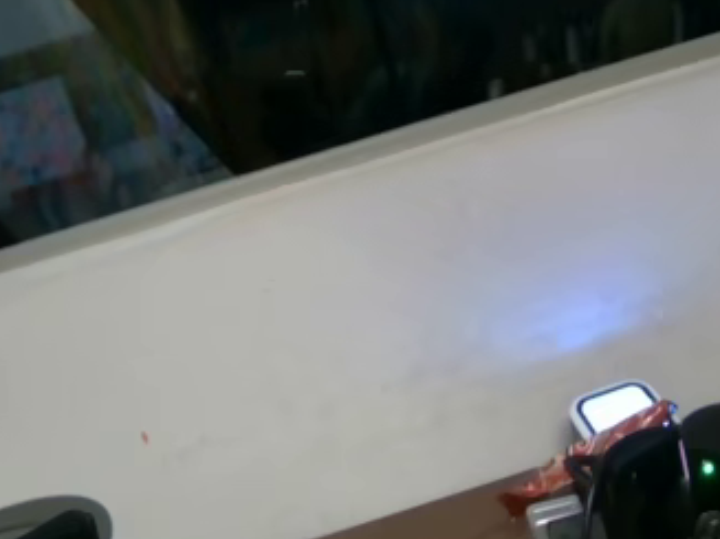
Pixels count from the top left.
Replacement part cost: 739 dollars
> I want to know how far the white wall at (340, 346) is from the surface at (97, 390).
approximately 23.4 centimetres
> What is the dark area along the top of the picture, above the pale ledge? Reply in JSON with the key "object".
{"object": "dark glass pane with reflections, like a window"}
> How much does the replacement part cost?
739 dollars
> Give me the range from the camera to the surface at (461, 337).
approximately 70.2 centimetres
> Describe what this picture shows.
A tilted, slightly blurry view of a plain pale wall below a dark window-like pane, with a few small items including a shiny wrapper and a glowing light on a brown surface at the lower right.
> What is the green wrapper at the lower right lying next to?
The wrapper is reddish-brown, not green, and it lies next to a white-rimmed device with a bright face and some black objects.
